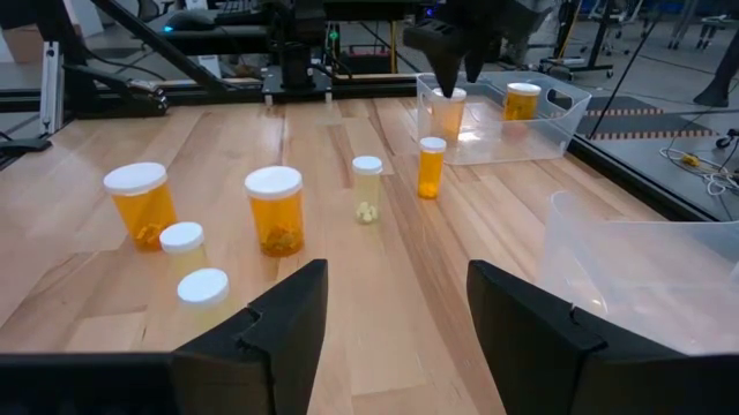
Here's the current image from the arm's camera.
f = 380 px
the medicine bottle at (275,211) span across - 40 mm
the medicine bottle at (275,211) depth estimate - 300 mm
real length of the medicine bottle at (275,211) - 78 mm
